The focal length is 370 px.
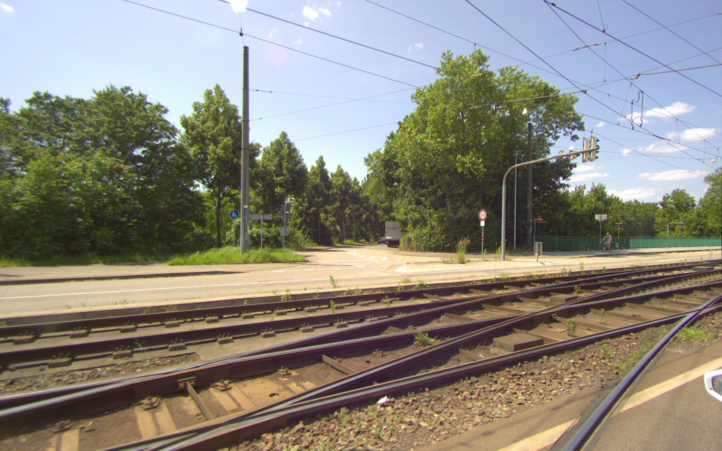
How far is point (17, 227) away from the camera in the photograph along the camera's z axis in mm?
16959

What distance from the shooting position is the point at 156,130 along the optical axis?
2438cm

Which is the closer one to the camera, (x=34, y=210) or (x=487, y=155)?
(x=34, y=210)

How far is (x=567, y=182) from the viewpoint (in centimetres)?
3543

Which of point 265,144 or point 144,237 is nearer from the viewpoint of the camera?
point 144,237

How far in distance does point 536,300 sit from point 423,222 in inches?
1086

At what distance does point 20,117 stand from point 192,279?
17.9 meters

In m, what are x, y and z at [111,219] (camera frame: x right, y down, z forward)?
(-14.17, -0.47, 20.76)

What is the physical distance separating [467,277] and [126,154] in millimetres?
21369

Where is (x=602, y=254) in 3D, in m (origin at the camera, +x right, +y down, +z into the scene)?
(17.66, 1.84, 27.41)

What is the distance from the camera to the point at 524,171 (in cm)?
3696

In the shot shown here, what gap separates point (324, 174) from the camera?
166ft

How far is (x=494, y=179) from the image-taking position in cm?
3781

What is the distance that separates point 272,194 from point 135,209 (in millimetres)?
15495

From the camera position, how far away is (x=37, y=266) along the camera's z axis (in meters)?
13.7

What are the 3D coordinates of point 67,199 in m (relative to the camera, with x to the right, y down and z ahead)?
(-14.74, -1.36, 18.41)

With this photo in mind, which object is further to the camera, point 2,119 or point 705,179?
point 705,179

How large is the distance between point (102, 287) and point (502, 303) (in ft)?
33.4

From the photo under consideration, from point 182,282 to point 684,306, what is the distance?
1225cm

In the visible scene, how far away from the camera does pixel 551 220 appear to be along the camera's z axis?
3741 centimetres

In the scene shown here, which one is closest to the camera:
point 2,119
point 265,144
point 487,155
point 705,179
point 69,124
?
point 2,119

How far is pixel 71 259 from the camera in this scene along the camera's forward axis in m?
17.0

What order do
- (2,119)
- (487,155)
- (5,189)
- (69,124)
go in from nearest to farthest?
(5,189) → (2,119) → (69,124) → (487,155)
